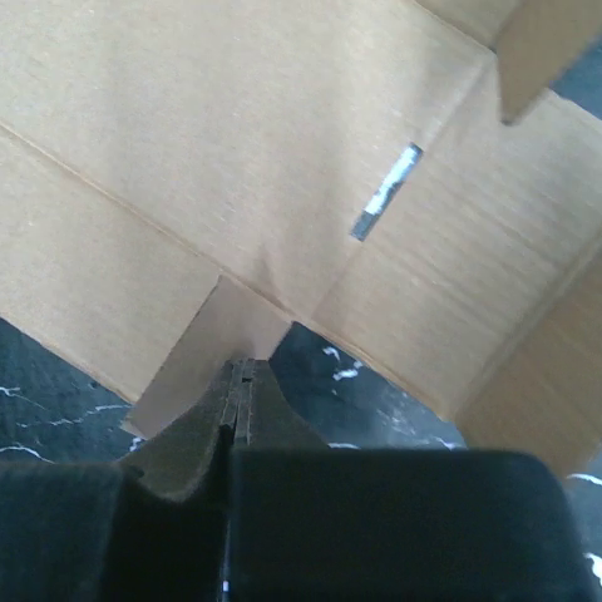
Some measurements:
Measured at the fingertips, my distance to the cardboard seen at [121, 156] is 0.072 m.
